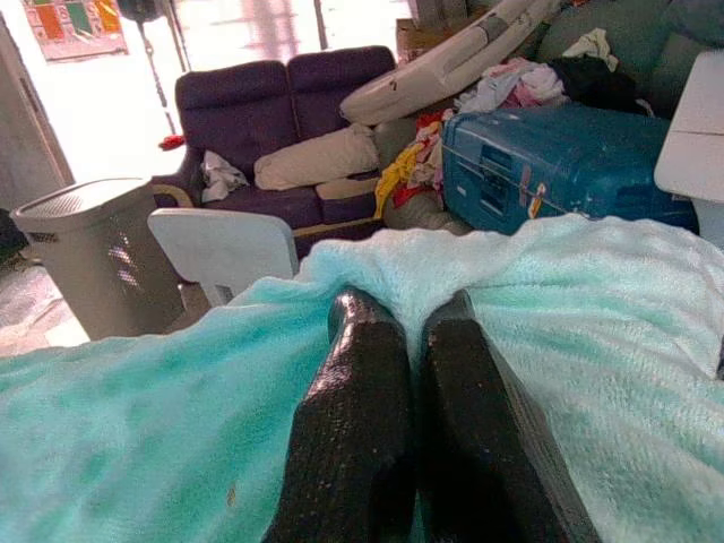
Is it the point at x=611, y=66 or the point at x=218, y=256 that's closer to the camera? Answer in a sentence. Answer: Of the point at x=218, y=256 and the point at x=611, y=66, the one nearer the lens is the point at x=218, y=256.
